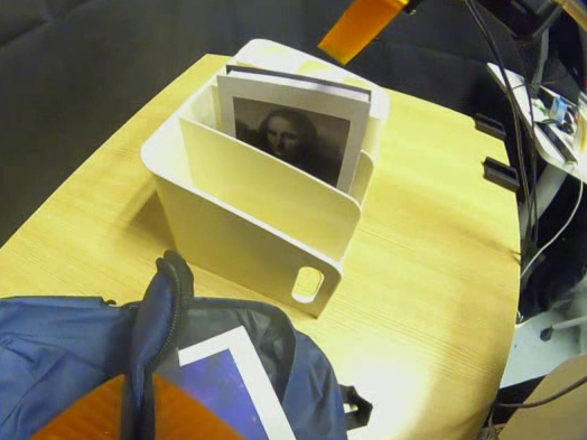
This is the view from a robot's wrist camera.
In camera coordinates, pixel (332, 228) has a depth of 431 millimetres.
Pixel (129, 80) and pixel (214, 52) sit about 409 millimetres from each other.
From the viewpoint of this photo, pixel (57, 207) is 481 millimetres away.
